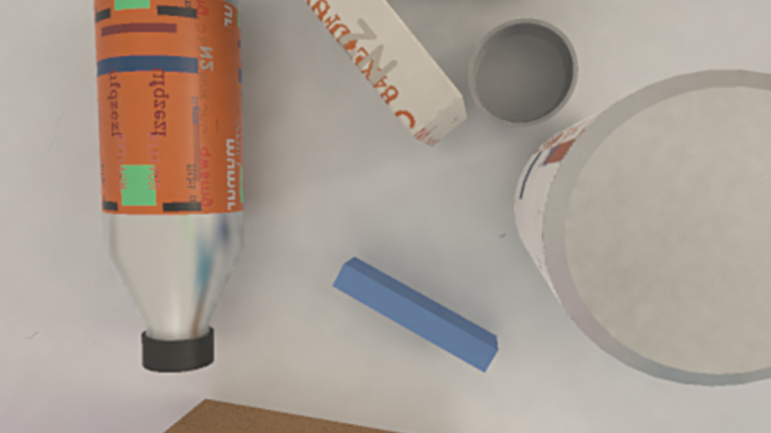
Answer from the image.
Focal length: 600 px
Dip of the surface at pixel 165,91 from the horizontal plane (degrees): 24
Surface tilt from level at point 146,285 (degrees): 26
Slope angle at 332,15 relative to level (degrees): 1
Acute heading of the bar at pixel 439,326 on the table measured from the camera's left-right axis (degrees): 28
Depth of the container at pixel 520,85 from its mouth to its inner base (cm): 1.3
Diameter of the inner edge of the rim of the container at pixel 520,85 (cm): 3.7
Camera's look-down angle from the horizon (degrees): 80
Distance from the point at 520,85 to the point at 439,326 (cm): 10.0
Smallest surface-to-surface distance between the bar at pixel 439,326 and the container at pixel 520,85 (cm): 7.6
